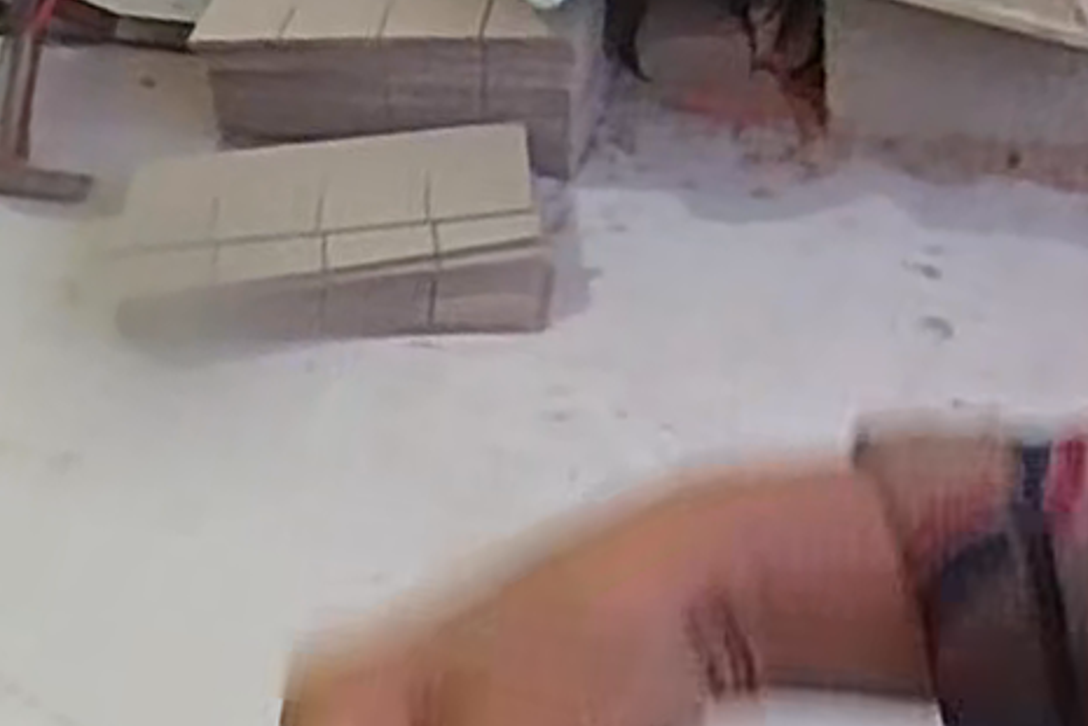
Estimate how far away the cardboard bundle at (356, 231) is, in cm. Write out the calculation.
Endpoints: (104, 250), (555, 226)
True size ≈ 37.5 cm
Size in the image = √((555 − 104)² + (250 − 226)²) = 452 px
Focal length ≈ 1660 px
Depth = focal length × true size / size in the image = 1660 × 37.5 / 452 = 137.7 cm
